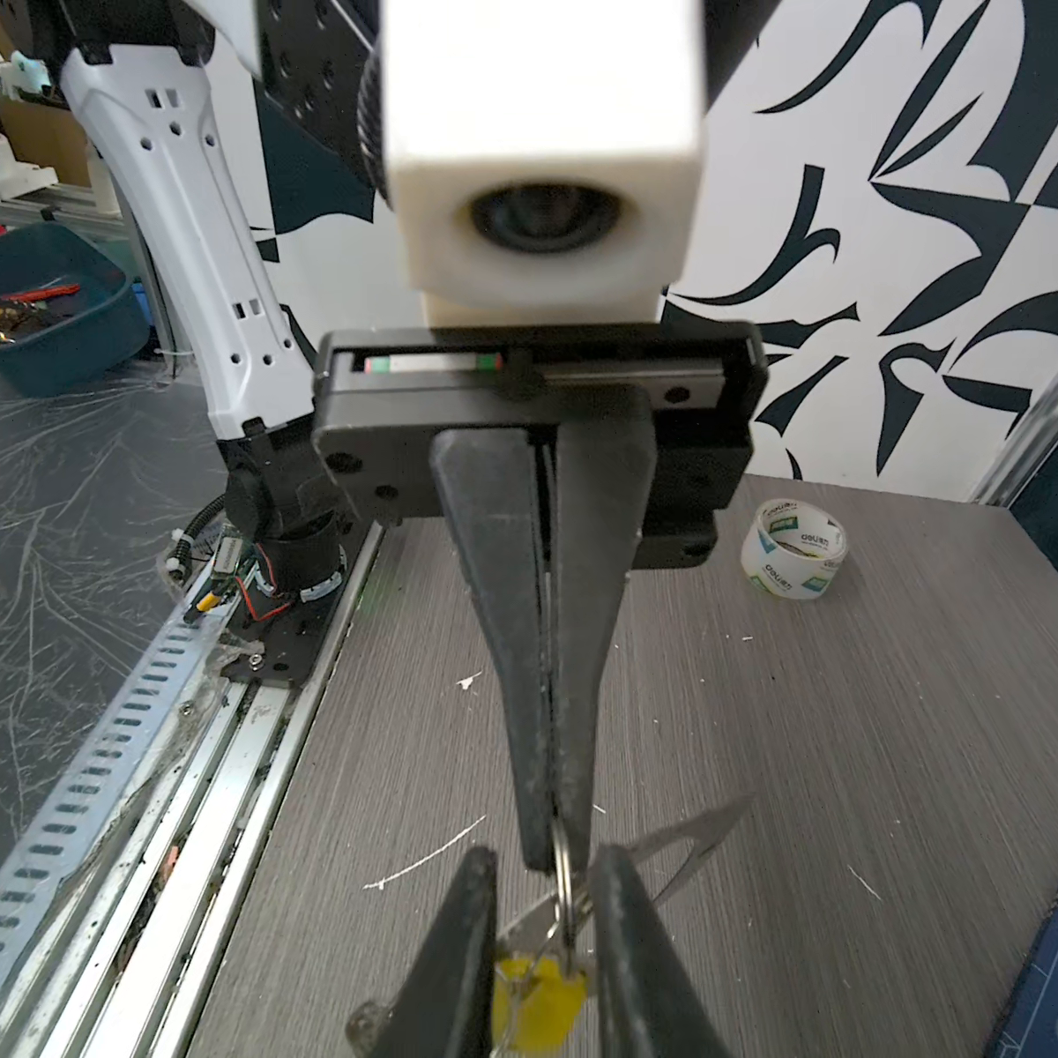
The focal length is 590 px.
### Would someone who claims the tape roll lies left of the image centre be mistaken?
Yes.

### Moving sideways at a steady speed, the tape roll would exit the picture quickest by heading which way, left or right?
Right.

